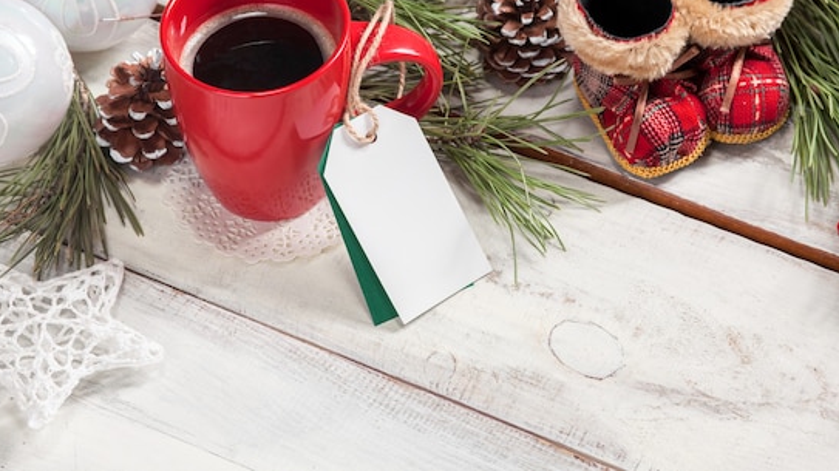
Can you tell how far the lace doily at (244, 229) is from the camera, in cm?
about 74.0cm

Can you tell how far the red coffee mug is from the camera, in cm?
about 66.5cm

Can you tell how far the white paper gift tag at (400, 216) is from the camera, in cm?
about 70.6cm

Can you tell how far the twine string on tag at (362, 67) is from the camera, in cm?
about 67.8cm

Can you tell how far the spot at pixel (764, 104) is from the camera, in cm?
about 75.4cm

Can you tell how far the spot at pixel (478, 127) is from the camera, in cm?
about 75.8cm

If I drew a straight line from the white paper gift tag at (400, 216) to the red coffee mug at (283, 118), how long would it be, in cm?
about 7.6cm

